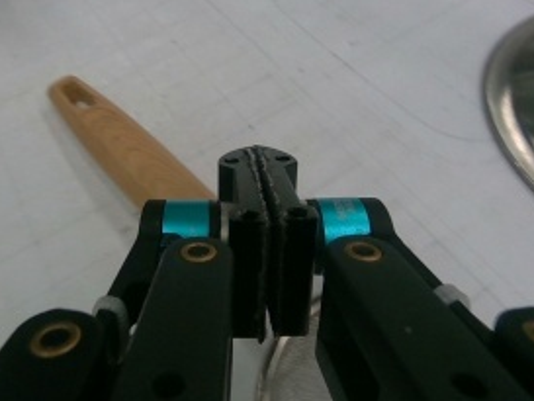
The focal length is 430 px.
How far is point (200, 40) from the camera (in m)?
0.213
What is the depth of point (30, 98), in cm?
20.1
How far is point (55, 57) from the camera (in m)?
0.216
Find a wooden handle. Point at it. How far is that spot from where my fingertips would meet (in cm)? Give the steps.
Where the fingertips would meet: pixel (242, 192), depth: about 11.2 cm
Wooden handle: pixel (143, 169), depth: about 16.2 cm
Ahead = object depth - fingertip depth = 16.2 - 11.2 = 5.0 cm
Right of the fingertips: about -3.4 cm
Down from the fingertips: about -0.6 cm
Straight-line distance = sqrt(ahead^2 + right^2 + down^2) = sqrt(5.0^2 + (-3.4)^2 + (-0.6)^2) = 6.1 cm
